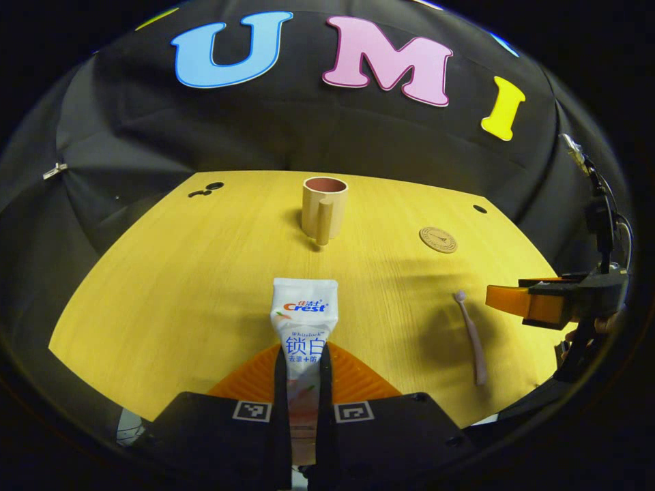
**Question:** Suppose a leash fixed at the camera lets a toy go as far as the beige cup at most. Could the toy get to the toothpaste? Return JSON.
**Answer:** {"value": "yes"}

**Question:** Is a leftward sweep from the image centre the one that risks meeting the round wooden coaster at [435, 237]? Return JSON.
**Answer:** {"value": "no"}

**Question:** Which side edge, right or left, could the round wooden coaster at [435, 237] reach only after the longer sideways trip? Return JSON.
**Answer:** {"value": "left"}

